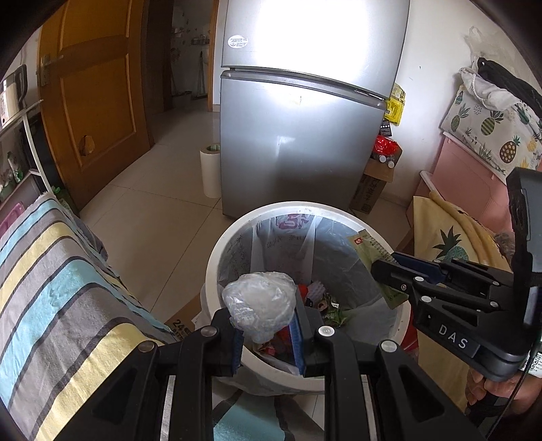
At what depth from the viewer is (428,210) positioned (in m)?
0.477

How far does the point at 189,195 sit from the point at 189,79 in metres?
2.785

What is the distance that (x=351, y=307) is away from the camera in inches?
12.30

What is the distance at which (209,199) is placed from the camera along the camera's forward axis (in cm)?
100.8

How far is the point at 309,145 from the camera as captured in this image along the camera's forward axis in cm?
56.0

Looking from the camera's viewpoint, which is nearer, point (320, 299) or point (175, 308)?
point (320, 299)

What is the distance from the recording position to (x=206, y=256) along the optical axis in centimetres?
78.2

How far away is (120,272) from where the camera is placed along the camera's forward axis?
0.680 m

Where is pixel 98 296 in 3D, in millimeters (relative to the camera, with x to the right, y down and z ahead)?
(-152, 52, 133)

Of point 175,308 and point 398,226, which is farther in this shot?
point 398,226

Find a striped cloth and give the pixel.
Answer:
[51,288]

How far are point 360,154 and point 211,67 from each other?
2.244 meters

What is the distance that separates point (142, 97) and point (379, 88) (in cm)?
147.6

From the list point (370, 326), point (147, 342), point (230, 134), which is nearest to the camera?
point (147, 342)

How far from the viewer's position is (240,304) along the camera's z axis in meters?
0.090

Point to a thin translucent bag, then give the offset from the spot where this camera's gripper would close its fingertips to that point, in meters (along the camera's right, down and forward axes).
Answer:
[291, 244], offset (0.038, -0.023, 0.207)

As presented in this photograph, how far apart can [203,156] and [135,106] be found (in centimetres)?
84.8

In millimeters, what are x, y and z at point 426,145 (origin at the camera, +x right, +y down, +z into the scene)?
(889, -517, 836)

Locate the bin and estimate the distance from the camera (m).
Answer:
(216, 251), 0.227 m

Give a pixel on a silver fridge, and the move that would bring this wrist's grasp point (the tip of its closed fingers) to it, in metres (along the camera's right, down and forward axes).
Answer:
[305,135], offset (0.106, -0.325, 0.409)

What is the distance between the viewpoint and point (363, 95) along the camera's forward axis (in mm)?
421
